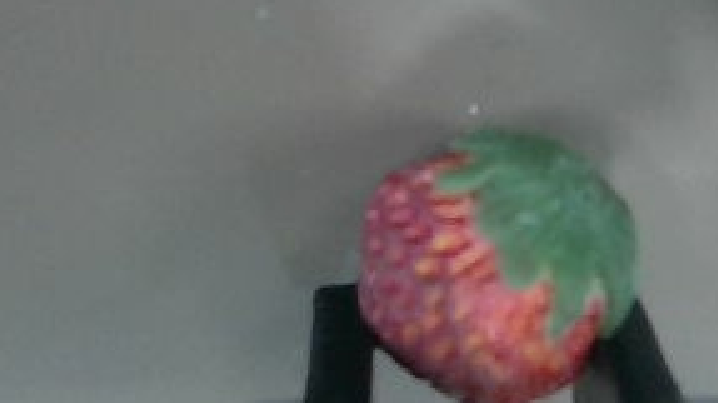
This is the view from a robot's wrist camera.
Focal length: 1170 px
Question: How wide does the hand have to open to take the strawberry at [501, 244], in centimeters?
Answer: 3.1

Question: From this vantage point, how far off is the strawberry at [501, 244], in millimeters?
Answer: 130

